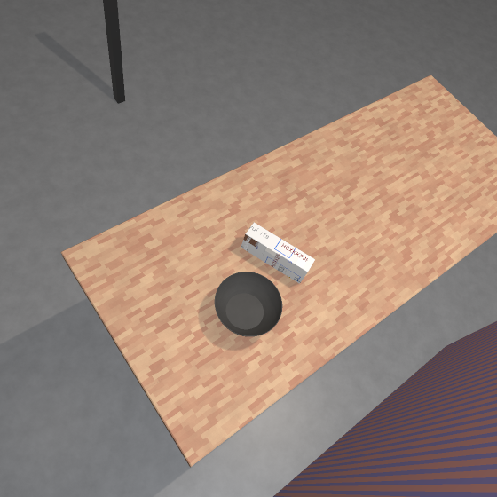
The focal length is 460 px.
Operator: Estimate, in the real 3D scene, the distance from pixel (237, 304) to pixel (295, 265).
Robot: 15.1cm.
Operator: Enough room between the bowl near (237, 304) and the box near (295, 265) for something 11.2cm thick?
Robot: No.
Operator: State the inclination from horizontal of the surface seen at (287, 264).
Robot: 89°.
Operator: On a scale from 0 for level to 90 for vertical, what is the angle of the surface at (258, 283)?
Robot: 60°.
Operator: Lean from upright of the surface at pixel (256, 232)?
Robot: 90°.
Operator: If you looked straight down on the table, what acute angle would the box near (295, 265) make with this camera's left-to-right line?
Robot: 31°.
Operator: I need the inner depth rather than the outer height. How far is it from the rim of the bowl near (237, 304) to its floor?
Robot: 4.8cm.
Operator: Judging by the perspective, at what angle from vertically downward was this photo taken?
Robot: 29°.
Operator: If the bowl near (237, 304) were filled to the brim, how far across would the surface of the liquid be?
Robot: 13.9cm.
